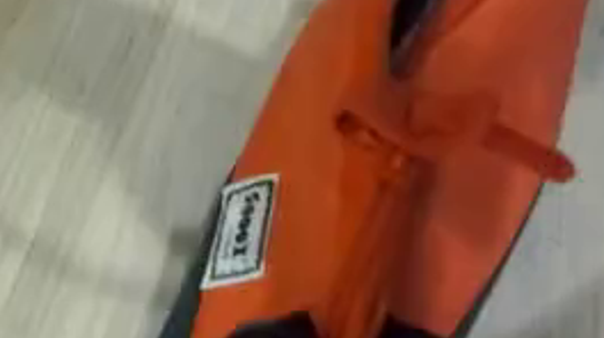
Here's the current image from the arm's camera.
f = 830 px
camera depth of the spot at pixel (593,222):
13.4 inches
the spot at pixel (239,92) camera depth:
13.1 inches
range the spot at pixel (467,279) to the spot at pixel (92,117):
6.0 inches
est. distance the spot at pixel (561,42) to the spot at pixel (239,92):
5.0 inches
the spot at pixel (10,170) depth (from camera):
11.2 inches
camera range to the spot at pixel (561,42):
9.7 inches
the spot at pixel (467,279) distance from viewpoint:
9.1 inches
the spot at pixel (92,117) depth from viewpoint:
12.1 inches
